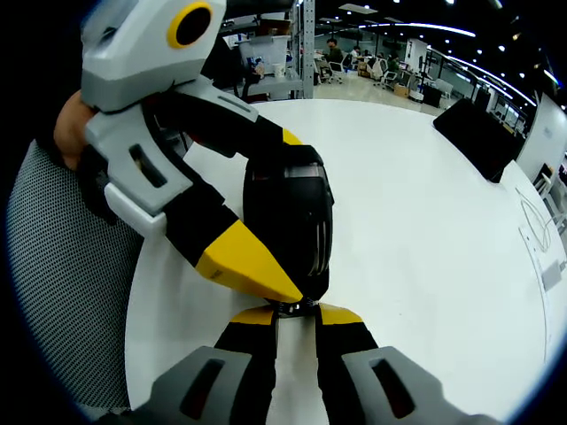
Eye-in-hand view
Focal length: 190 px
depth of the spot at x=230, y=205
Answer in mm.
Maybe 185 mm.
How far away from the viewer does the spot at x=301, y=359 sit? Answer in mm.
Estimated at 98 mm.
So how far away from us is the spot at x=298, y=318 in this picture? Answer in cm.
Around 11.7 cm.
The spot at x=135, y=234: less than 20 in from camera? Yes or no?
yes
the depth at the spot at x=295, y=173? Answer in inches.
Approximately 3.3 in.
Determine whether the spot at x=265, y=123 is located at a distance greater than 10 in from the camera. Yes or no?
no
